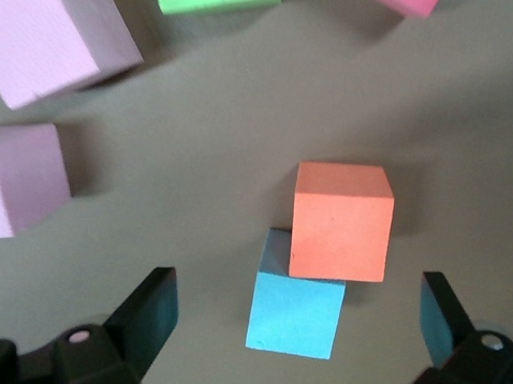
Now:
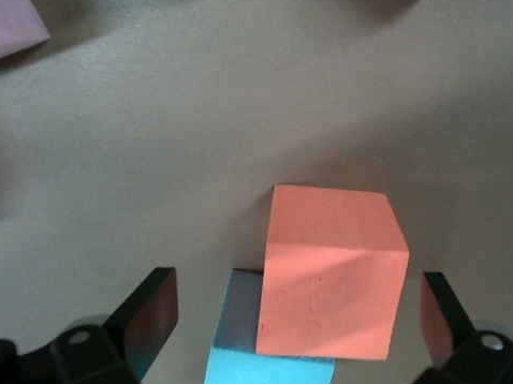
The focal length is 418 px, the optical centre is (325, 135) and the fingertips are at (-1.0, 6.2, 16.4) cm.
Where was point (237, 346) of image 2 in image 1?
[275, 272]
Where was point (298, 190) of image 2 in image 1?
[317, 164]
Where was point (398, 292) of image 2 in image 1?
[388, 228]
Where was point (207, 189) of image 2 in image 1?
[250, 166]
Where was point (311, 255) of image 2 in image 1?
[326, 203]
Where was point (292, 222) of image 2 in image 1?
[312, 183]
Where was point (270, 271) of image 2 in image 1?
[298, 215]
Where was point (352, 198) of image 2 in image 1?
[356, 169]
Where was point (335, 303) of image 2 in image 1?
[344, 237]
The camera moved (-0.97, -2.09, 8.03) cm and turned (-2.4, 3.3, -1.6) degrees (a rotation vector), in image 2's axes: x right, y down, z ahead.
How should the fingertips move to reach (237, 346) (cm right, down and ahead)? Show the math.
Match in image 1: (275, 272)
Lens distortion: small
Corrected for the turn = (275, 272) rotated by (2.4, -3.3, 1.6) degrees = (248, 252)
Parallax in y = 252 - 346 = -94 px
Pixels from centre = 252 - 135 = 117 px
Depth = (focal length · move down - pixels from centre · move ahead) / parallax = (418 · (-2.09) - 117 · 8.03) / (-94) = (-873.62 - 939.51) / (-94) = -1813.13 / (-94) = 19.3 cm
Right of the camera ≈ -4.1 cm
Down from the camera ≈ 9.9 cm
From the fingertips = (right, down, depth) - fingertips = (-4.1, 9.9, 19.3) - (-1.0, 6.2, 16.4) = (-3.1, 3.7, 2.9) cm
Would closing now pinch that exact spot? no
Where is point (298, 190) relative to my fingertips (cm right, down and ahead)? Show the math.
Match in image 1: (317, 164)
Lens distortion: small
Corrected for the turn = (317, 164) rotated by (2.4, -3.3, 1.6) degrees = (292, 146)
Parallax in y = 146 - 190 = -44 px
Pixels from centre = 146 - 135 = 11 px
Depth = (focal length · move down - pixels from centre · move ahead) / parallax = (418 · (-2.09) - 11 · 8.03) / (-44) = (-873.62 - 88.33) / (-44) = -961.95 / (-44) = 21.9 cm
Right of the camera = (x - centre x) · depth / focal length = (298 - 325) · 21.9 / 418 = -1.4 cm
Down from the camera = (y - centre y) · depth / focal length = (190 - 135) · 21.9 / 418 = 2.9 cm
From the fingertips = (right, down, depth) - fingertips = (-1.4, 2.9, 21.9) - (-1.0, 6.2, 16.4) = (-0.4, -3.3, 5.5) cm
Would closing now pinch that exact spot? no
